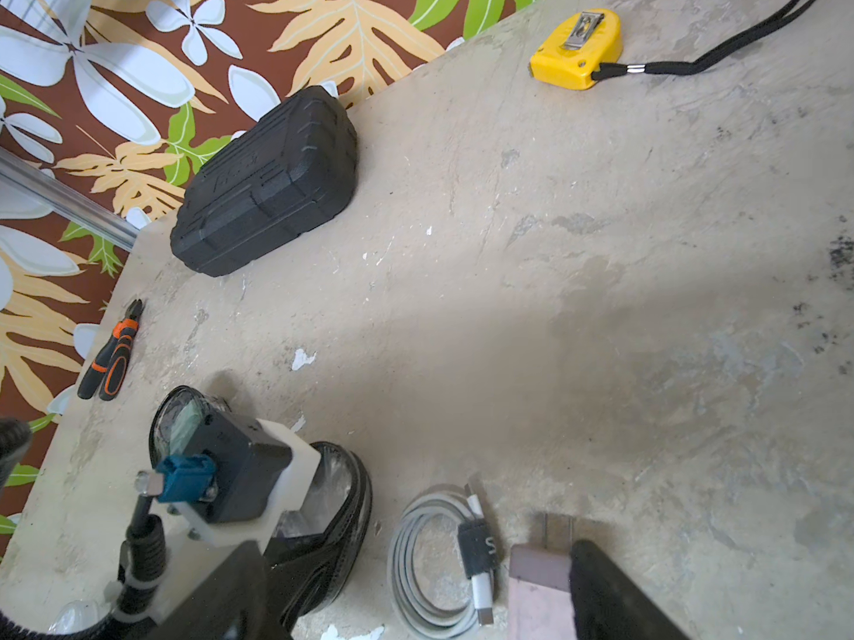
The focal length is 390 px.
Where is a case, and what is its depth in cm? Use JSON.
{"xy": [277, 181], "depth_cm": 38.8}
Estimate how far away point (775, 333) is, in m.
0.19
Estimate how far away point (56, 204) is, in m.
0.72
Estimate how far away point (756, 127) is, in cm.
23.1
